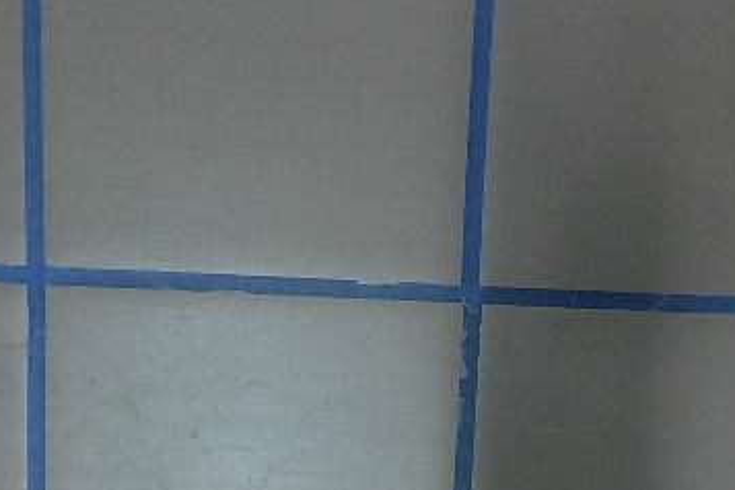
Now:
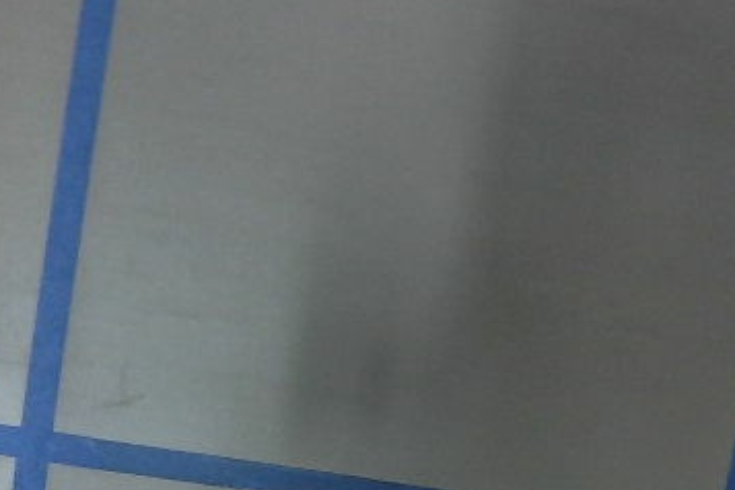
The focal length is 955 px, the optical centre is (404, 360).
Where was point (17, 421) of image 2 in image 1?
[24, 262]
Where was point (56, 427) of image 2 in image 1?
[46, 263]
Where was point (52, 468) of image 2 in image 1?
[48, 288]
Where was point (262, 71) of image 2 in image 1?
[131, 35]
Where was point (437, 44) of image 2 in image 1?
[231, 1]
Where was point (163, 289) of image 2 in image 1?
[94, 173]
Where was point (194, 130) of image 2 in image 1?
[98, 76]
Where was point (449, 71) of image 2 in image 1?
[241, 16]
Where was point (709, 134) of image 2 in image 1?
[411, 29]
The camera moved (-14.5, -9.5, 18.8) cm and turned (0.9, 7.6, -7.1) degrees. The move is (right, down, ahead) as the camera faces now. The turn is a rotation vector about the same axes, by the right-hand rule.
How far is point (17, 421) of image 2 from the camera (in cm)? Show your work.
Match in image 1: (24, 262)
Lens distortion: small
Corrected for the turn = (24, 262) rotated by (-0.9, -7.6, 7.1) degrees = (-115, 214)
Shift in y = 214 − 421 = -207 px
Pixels from centre = 214 − 360 = -146 px
Depth = (focal length × move down − pixels from centre × move ahead) / shift = (955 × (-9.5) − (-146) × 18.8) / (-207) = (-9072.5 − (-2744.8)) / (-207) = -6327.7 / (-207) = 30.6 cm
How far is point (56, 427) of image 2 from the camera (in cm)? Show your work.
Match in image 1: (46, 263)
Lens distortion: small
Corrected for the turn = (46, 263) rotated by (-0.9, -7.6, 7.1) degrees = (-91, 218)
Shift in y = 218 − 427 = -209 px
Pixels from centre = 218 − 360 = -142 px
Depth = (focal length × move down − pixels from centre × move ahead) / shift = (955 × (-9.5) − (-142) × 18.8) / (-209) = (-9072.5 − (-2669.6)) / (-209) = -6402.9 / (-209) = 30.6 cm
